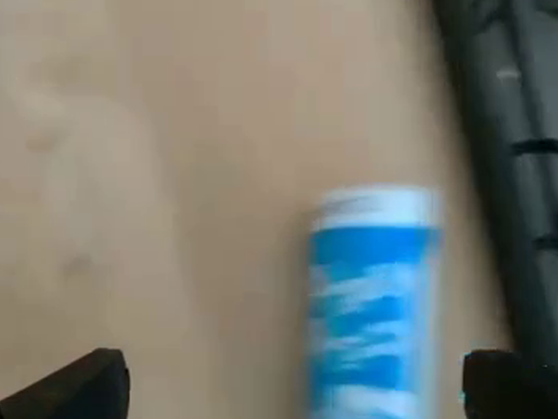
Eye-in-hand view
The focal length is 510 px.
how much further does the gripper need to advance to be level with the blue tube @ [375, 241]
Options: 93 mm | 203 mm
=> 93 mm
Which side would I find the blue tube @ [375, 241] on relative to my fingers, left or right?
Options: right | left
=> right
